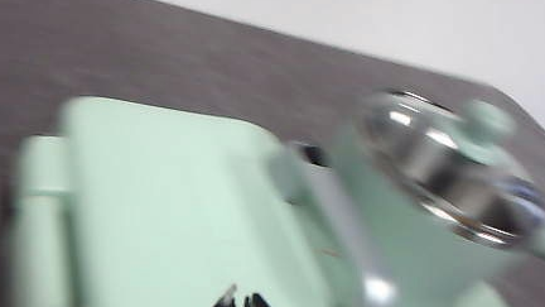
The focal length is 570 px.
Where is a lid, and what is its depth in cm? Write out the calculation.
Pixel: (445, 157)
Edge pixels: (386, 92), (539, 225)
Apparent size = sqrt((539 - 386)^2 + (225 - 92)^2) = 203 px
Actual size ≈ 14.5 cm
Distance from the camera = focal length * actual size / apparent size = 570 * 14.5 / 203 = 40.7 cm
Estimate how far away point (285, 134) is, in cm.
63.8
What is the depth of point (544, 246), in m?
0.452
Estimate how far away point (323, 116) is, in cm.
71.0
